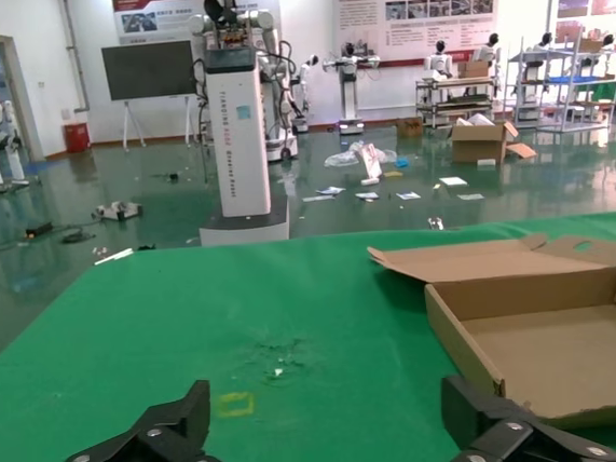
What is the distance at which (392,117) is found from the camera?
6406 mm

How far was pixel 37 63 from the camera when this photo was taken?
5.543 meters

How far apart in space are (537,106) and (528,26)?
132.5cm

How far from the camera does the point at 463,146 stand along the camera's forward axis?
4.385 meters

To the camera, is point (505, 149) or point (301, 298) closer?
point (301, 298)

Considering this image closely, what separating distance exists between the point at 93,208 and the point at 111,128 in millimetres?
3133

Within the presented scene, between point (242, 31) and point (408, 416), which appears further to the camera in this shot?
point (242, 31)

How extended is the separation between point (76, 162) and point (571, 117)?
21.530 feet

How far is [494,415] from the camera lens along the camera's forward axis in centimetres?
13.8

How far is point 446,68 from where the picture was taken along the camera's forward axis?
5.839 m

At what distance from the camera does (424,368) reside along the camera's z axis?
450 millimetres

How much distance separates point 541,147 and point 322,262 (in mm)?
4846

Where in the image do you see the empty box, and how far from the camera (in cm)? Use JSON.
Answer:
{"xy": [556, 330], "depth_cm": 48.5}

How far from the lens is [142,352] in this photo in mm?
508

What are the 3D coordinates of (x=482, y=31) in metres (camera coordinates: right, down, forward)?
(2.483, -2.829, 5.982)

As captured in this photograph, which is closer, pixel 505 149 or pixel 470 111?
pixel 505 149

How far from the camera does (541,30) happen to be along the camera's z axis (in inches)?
232.73

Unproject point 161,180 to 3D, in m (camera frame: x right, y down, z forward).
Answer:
(-1.612, -0.551, 4.584)
